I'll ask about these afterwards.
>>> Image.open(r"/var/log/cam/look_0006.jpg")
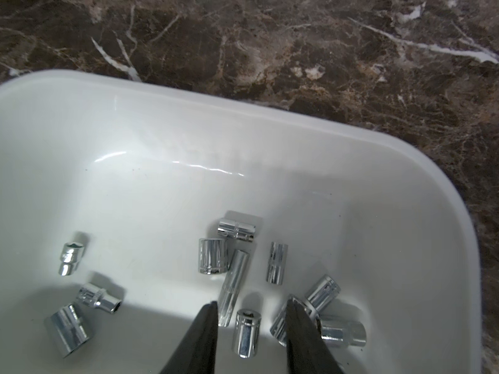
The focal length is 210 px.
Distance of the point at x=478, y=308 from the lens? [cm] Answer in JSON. {"value_cm": 8.2}
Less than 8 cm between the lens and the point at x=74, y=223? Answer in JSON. {"value": false}
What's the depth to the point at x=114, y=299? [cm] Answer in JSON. {"value_cm": 14.0}
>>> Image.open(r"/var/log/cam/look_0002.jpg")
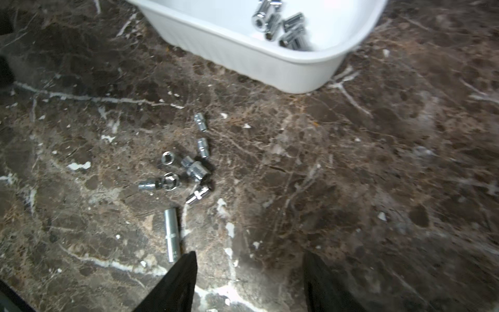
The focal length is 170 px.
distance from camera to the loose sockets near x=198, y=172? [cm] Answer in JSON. {"value_cm": 16.9}
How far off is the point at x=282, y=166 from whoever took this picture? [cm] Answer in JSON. {"value_cm": 17.5}
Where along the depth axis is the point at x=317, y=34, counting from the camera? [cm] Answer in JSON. {"value_cm": 18.9}
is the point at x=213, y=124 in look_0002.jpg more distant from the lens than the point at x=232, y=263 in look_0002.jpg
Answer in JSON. {"value": true}
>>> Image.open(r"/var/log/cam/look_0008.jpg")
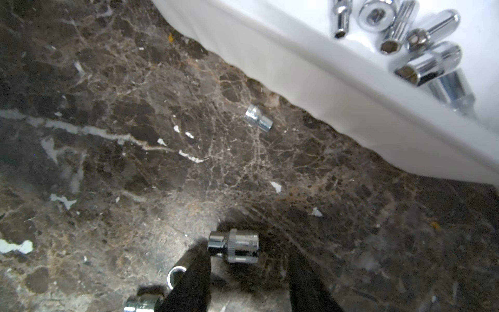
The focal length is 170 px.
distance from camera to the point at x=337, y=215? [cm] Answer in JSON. {"value_cm": 10.8}
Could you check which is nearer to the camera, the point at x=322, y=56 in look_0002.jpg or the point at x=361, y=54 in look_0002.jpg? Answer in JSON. {"value": "point at x=322, y=56 in look_0002.jpg"}
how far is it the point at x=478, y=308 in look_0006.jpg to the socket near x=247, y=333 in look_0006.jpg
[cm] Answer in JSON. {"value_cm": 11.3}
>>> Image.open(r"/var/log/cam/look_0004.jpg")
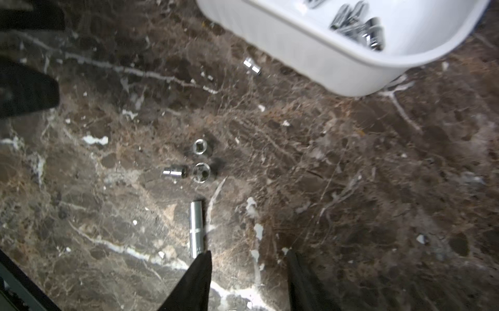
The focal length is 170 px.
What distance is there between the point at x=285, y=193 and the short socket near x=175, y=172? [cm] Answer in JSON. {"value_cm": 10.4}
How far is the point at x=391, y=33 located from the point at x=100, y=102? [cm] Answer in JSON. {"value_cm": 31.2}
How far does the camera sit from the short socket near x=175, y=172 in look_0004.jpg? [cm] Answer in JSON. {"value_cm": 16.4}
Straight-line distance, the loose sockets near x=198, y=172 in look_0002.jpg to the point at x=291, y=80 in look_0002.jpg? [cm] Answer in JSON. {"value_cm": 11.7}
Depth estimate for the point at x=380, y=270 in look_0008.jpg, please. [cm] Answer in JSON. {"value_cm": 10.5}
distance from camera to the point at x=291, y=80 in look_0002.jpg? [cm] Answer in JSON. {"value_cm": 15.8}
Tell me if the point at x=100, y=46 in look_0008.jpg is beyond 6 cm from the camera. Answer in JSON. {"value": true}
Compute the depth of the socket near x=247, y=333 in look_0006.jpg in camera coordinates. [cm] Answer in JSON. {"value_cm": 13.3}
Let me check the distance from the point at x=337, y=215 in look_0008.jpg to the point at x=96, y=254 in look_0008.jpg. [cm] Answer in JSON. {"value_cm": 15.7}
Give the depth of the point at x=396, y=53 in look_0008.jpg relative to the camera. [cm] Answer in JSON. {"value_cm": 10.5}
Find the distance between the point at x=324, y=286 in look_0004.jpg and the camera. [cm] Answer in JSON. {"value_cm": 14.8}
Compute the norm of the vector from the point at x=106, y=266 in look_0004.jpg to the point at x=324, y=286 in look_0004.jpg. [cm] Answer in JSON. {"value_cm": 20.0}
